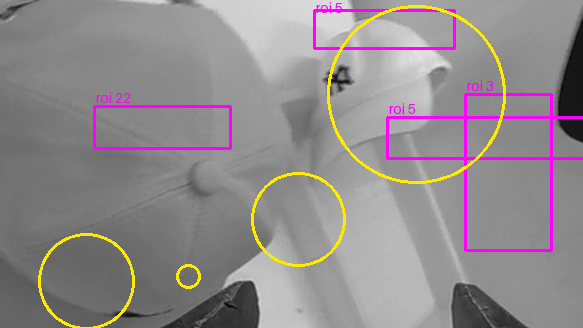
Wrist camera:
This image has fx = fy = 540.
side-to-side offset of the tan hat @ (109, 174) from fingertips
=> Left by 4.6 inches.
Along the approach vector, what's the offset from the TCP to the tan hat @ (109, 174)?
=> About 3.7 inches.
